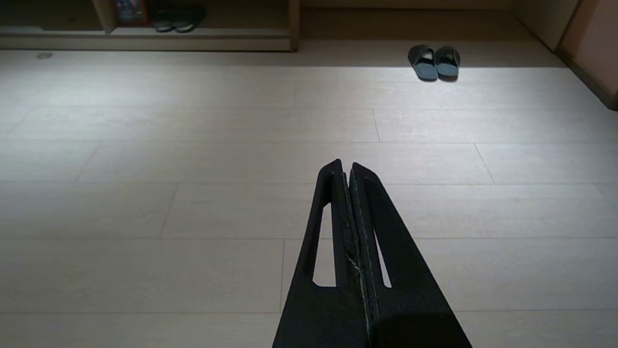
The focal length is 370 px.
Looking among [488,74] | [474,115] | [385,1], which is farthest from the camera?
[385,1]

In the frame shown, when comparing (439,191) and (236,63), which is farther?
(236,63)

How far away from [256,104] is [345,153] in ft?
1.371

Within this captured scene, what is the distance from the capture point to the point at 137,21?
5.505 feet

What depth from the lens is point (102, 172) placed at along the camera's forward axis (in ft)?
3.591

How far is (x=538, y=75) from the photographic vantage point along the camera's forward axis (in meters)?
1.516

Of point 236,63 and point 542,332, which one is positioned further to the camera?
point 236,63

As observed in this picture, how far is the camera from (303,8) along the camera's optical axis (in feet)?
6.651

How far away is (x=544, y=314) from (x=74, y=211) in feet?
3.845

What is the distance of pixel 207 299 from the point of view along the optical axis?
79.4 cm

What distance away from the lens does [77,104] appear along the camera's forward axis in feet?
4.430

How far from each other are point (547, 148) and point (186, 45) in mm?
1476

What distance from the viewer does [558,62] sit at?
159.7 cm

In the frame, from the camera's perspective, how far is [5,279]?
32.88 inches

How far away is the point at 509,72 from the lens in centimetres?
154.2

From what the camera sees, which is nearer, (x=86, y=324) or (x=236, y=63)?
(x=86, y=324)

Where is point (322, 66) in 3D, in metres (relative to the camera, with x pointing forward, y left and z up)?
(1.570, -0.061, 0.452)

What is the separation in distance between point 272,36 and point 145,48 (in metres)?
0.567

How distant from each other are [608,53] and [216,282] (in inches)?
63.33

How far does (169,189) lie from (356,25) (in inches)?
51.94

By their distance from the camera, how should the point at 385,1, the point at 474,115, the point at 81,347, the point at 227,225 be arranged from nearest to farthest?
the point at 81,347
the point at 227,225
the point at 474,115
the point at 385,1

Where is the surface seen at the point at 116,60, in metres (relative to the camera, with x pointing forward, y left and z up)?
(1.603, 0.819, 0.483)

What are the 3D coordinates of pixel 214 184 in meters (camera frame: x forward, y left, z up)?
(1.059, 0.267, -0.029)
